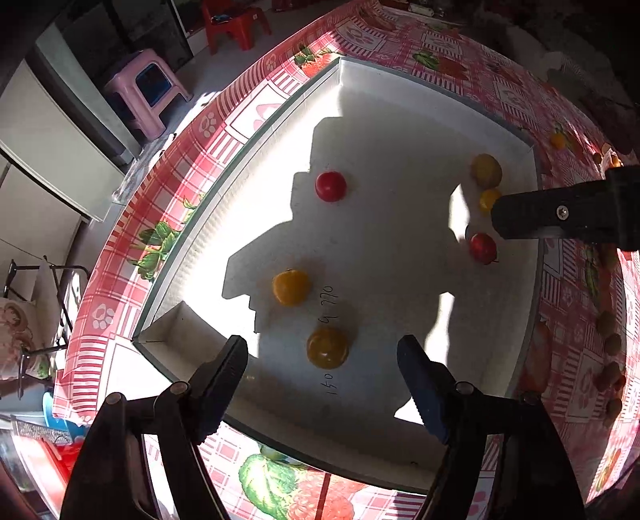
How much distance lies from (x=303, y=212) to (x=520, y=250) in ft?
0.55

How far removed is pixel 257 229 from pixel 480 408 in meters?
0.15

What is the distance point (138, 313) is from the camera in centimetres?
13.5

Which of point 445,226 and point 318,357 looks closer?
point 318,357

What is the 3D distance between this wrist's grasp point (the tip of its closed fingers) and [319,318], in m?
0.01

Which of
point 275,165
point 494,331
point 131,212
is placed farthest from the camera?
point 275,165

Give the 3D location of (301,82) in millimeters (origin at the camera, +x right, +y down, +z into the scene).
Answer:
(-21, -194, 195)

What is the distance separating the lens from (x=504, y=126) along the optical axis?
15.3 cm

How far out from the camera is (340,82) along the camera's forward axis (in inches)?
7.77

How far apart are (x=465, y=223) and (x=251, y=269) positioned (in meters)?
0.15

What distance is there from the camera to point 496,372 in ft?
0.40

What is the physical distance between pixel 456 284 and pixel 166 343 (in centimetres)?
19.6

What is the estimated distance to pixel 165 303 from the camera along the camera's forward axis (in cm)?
12.9

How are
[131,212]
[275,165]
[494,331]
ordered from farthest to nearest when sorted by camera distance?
[275,165] > [494,331] > [131,212]

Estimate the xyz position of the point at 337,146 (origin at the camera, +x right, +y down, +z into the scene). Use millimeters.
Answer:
(11, -99, 176)

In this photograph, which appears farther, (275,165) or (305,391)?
(275,165)

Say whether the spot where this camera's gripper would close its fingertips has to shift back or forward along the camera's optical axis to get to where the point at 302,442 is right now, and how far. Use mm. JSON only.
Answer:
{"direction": "back", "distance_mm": 22}

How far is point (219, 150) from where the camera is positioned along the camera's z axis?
16.0 centimetres

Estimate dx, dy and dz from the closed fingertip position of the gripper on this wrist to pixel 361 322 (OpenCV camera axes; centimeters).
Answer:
(2.3, -0.6, 0.9)

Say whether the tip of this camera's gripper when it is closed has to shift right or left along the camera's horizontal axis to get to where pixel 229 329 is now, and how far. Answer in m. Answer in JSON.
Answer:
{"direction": "left", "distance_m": 0.056}

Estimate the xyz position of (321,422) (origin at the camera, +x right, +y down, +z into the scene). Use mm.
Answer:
(0, 87, 126)

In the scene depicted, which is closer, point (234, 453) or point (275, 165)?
point (234, 453)

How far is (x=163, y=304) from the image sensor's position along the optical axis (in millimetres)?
127

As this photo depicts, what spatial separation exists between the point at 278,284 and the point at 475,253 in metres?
0.12

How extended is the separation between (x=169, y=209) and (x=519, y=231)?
0.20 meters

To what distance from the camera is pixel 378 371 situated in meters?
0.13

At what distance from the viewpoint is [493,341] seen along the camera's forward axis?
0.13 meters
